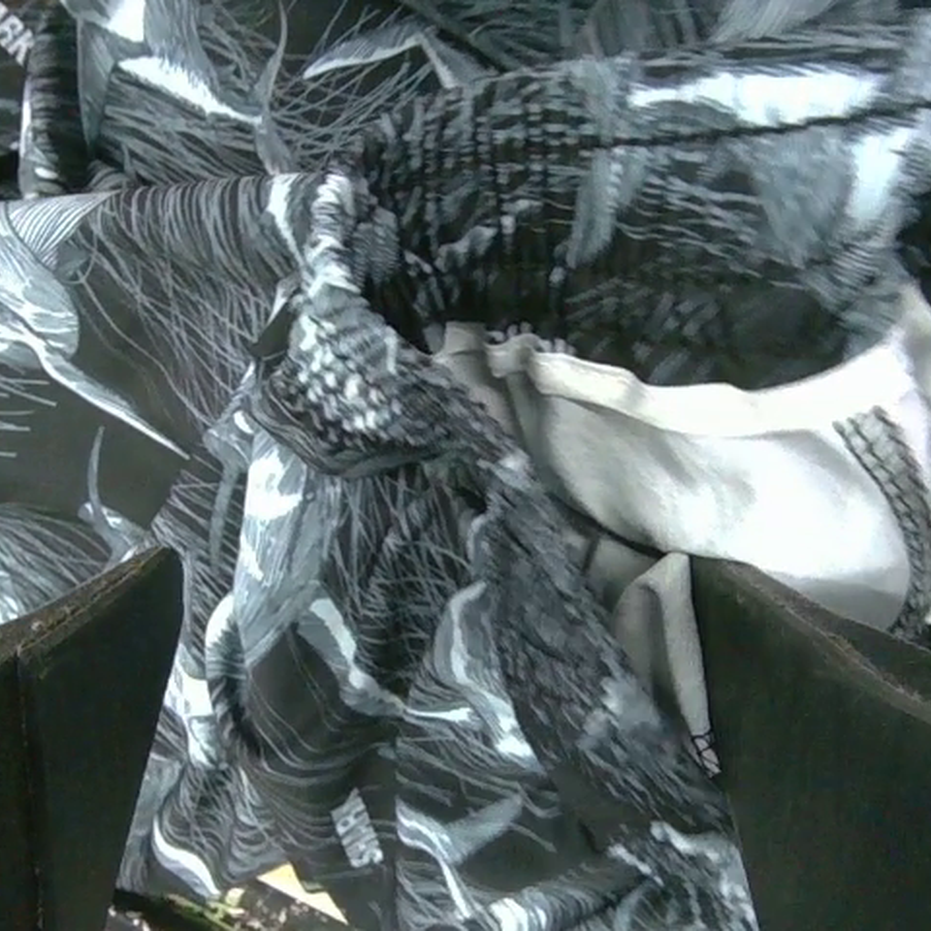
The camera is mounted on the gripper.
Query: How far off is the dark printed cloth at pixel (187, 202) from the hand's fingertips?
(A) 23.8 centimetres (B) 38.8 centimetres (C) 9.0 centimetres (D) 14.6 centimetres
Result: C
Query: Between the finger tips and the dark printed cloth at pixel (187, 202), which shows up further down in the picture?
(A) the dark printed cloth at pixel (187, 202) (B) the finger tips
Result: B
